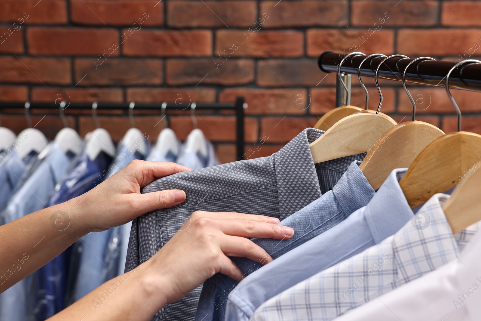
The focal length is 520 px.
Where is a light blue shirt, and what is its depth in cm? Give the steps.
Location: (99, 241)
Endpoints: (78, 299), (127, 146)
Span in pixels = √((127 − 78)² + (299 − 146)²) = 161 px
Real span ≈ 31.8 cm
Depth = focal length × real span / span in pixels = 520 × 31.8 / 161 = 102.7 cm
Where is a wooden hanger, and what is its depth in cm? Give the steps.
Location: (398, 144)
Endpoints: (372, 186), (433, 59)
Span in pixels = √((433 − 372)² + (186 − 59)²) = 141 px
Real span ≈ 20.2 cm
Depth = focal length × real span / span in pixels = 520 × 20.2 / 141 = 74.5 cm
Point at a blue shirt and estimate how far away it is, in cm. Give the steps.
Location: (61, 263)
Endpoints: (47, 317), (87, 156)
Span in pixels = √((87 − 47)² + (317 − 156)²) = 166 px
Real span ≈ 33.3 cm
Depth = focal length × real span / span in pixels = 520 × 33.3 / 166 = 104.3 cm
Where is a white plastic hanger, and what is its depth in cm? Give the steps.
Location: (98, 139)
Endpoints: (93, 103), (99, 153)
Span in pixels = √((99 − 93)² + (153 − 103)²) = 50 px
Real span ≈ 11.7 cm
Depth = focal length × real span / span in pixels = 520 × 11.7 / 50 = 121.7 cm
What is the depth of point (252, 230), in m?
0.710
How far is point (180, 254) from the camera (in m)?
0.700
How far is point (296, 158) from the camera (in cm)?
79.1
